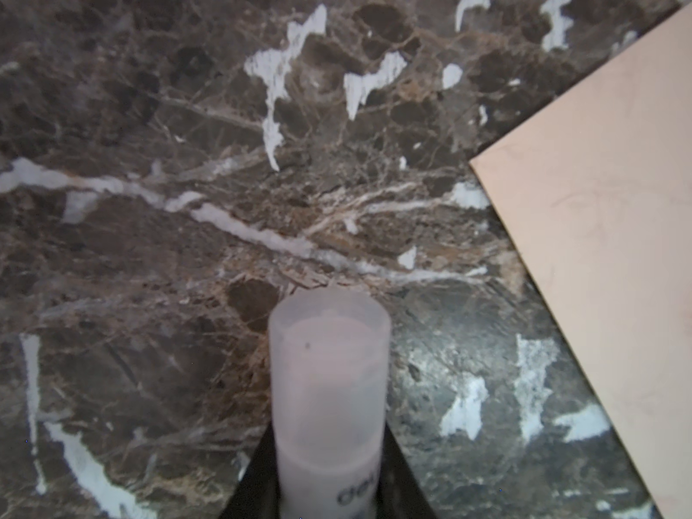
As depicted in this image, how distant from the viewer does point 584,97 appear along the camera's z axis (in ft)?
0.294

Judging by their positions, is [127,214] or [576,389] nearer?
[127,214]

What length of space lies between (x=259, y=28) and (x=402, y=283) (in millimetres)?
82

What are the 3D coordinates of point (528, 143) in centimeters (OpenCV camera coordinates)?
(5.4, -3.2, 9.0)

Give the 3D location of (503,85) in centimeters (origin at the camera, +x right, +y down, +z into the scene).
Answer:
(4.6, -4.8, 8.9)

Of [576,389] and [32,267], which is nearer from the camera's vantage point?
[32,267]

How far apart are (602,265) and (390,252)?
0.067m

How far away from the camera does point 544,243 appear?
0.310 ft

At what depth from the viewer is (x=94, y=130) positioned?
8.0 cm

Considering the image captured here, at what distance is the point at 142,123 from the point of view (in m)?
0.081

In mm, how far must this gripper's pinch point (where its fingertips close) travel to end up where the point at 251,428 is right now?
26

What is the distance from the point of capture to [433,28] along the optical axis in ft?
0.278

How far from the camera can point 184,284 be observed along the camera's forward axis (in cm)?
8.9

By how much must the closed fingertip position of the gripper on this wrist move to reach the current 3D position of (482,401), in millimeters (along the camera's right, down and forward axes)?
(54, -5, 9)

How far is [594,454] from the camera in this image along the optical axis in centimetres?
10.9

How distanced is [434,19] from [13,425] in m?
0.181

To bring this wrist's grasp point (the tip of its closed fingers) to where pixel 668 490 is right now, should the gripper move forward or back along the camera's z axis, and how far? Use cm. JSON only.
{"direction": "forward", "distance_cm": 1.8}

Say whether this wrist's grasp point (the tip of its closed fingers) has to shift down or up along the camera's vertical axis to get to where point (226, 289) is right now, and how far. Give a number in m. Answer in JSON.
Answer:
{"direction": "up", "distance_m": 0.042}

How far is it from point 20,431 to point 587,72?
21.1 cm

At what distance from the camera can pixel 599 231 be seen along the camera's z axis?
0.314ft

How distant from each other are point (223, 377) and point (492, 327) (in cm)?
9.0

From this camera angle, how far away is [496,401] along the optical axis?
0.103 metres

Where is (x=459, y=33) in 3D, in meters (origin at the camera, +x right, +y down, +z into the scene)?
(0.032, -0.060, 0.085)

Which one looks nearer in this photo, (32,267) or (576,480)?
(32,267)

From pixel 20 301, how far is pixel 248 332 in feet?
0.240
